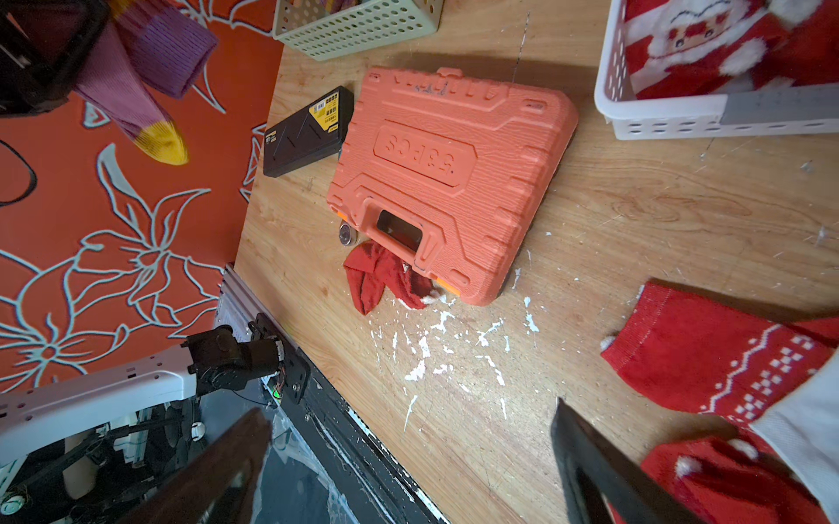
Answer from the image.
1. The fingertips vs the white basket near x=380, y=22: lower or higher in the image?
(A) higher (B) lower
B
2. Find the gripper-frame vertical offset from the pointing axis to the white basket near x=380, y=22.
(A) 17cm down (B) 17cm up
B
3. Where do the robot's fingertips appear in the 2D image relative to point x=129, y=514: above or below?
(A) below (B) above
B
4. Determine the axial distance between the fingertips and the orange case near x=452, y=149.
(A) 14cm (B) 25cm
B
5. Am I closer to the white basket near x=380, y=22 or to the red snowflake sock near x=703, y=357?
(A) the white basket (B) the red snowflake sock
B
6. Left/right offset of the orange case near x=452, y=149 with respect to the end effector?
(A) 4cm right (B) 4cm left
A
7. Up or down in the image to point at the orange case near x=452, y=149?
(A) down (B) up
B
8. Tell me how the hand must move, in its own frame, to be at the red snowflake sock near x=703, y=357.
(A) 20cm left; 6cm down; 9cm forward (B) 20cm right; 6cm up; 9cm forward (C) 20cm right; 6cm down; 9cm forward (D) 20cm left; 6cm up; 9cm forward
C
